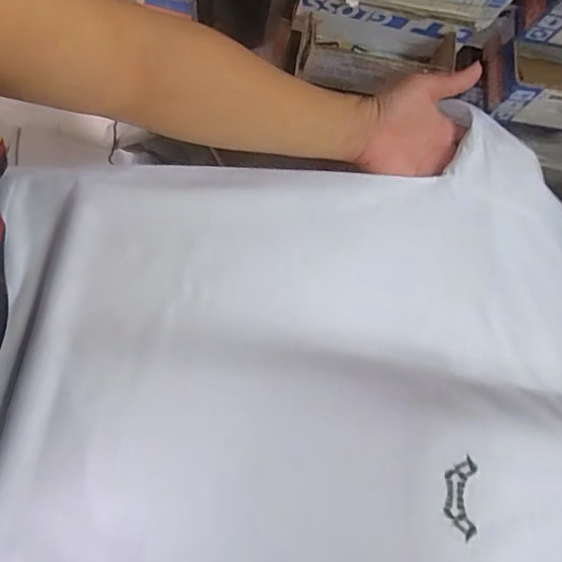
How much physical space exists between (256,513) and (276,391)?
3.56 inches

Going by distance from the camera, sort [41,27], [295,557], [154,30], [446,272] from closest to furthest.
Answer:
[41,27] < [154,30] < [295,557] < [446,272]

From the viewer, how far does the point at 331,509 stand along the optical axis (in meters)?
0.47

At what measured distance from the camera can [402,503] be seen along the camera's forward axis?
0.48 m

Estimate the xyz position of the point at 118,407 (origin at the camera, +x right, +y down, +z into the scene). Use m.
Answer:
(-0.141, 0.102, 0.468)

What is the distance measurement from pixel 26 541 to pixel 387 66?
52.7cm

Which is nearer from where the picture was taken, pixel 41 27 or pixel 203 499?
pixel 41 27

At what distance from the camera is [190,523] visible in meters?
0.46

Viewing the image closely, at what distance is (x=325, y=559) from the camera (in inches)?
18.05

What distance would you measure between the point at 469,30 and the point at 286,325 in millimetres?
357

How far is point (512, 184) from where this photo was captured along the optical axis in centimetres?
50.7

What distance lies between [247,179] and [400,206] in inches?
5.64

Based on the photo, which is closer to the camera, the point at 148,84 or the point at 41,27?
the point at 41,27

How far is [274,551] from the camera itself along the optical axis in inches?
18.08

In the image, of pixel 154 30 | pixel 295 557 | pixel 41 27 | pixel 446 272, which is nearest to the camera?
pixel 41 27

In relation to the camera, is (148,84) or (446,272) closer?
(148,84)

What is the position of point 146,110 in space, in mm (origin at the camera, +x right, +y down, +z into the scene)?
(-100, -127, 366)

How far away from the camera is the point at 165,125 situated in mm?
386

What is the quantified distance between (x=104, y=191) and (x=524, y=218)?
0.39m

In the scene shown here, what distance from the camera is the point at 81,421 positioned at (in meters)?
0.46

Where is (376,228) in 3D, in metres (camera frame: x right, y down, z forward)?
(0.084, -0.053, 0.496)

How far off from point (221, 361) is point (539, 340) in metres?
0.28

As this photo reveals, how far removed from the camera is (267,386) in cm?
48.0
